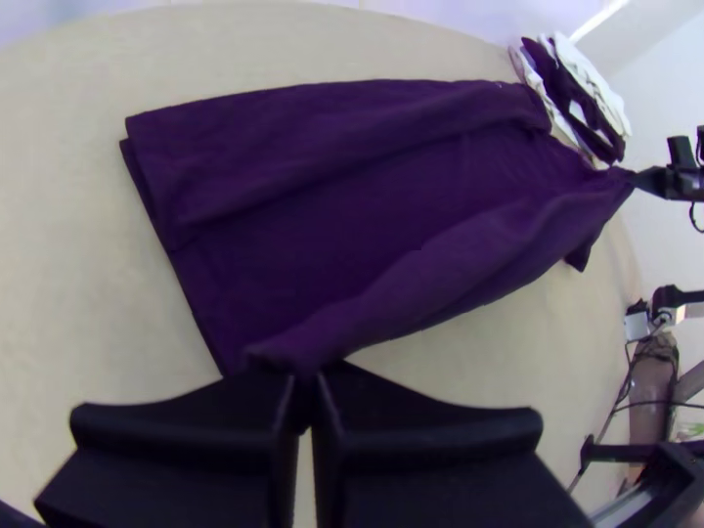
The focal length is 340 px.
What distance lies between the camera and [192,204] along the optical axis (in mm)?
203

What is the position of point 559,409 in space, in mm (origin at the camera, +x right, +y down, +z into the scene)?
(281, 184, 352)

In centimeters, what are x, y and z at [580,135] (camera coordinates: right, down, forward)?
(54.7, -29.6, 61.6)

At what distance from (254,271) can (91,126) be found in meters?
0.179

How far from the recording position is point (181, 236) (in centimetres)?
19.6

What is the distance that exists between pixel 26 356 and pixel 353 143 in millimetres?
292

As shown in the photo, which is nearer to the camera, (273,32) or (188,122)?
(188,122)

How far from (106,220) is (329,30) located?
332 millimetres

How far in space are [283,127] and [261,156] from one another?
0.119ft

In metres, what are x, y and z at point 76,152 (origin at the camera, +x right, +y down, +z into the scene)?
(-0.201, -0.087, 0.179)

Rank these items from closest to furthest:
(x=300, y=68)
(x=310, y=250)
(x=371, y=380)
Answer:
(x=371, y=380) < (x=310, y=250) < (x=300, y=68)

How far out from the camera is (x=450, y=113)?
320 millimetres

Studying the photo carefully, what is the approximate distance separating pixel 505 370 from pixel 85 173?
41.3 cm

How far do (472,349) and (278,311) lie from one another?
7.39 inches

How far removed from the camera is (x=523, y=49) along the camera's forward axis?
1.961 ft

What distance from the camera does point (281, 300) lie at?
0.725ft

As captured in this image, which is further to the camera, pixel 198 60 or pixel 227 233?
pixel 198 60

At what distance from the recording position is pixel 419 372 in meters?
0.263

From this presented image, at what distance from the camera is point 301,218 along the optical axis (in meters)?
0.245

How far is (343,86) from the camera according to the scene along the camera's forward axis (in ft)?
0.977

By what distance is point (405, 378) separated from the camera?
0.255 metres

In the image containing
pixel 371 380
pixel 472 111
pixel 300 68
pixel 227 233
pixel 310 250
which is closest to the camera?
pixel 371 380

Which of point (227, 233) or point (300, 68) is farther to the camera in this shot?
point (300, 68)
